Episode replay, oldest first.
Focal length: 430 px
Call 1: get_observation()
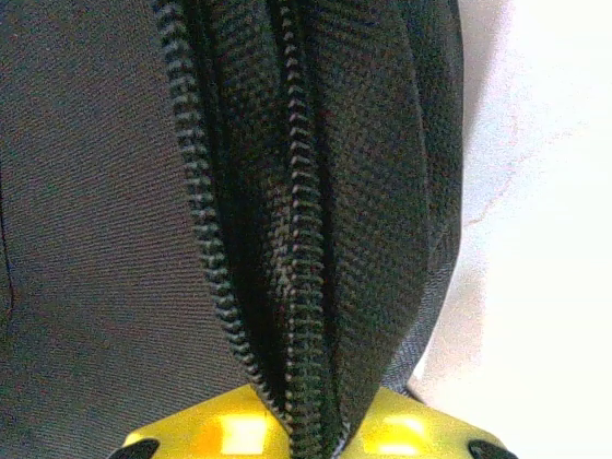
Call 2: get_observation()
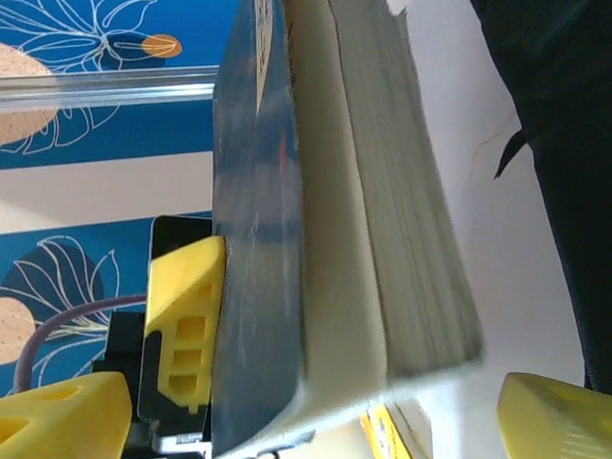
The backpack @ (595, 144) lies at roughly 17.9cm from the camera.
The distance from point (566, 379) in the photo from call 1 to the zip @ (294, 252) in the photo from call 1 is 9.4cm.
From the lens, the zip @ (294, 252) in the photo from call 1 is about 7.4cm away.
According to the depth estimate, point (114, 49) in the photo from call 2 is 67.4cm from the camera.
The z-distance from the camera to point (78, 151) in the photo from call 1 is 17.1cm.
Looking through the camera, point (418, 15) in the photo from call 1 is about 9.4cm away.
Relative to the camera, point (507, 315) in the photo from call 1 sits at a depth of 12.0cm.
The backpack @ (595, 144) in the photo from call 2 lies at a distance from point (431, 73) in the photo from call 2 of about 22.5cm.
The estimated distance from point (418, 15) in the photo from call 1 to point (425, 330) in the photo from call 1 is 8.4cm.
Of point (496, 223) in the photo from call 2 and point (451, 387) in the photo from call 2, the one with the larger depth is point (451, 387) in the photo from call 2.
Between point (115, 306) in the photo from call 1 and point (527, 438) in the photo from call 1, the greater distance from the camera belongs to point (115, 306) in the photo from call 1.
